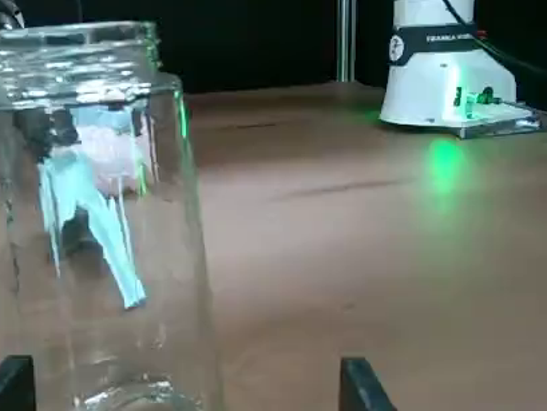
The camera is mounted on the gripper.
the depth at the spot at column 353, row 351? A rough figure will do.
Answer: 0.28m.
What distance separates the spot at column 543, row 174 from the camera? A rough figure will do.
Answer: 0.57m.
Depth estimate for the spot at column 383, row 288, please. A rough figure will do.
Answer: 0.34m.
What is the distance between the spot at column 353, row 351 and the spot at column 383, row 288, measured point to point? A rough figure will do.
Answer: 0.07m.
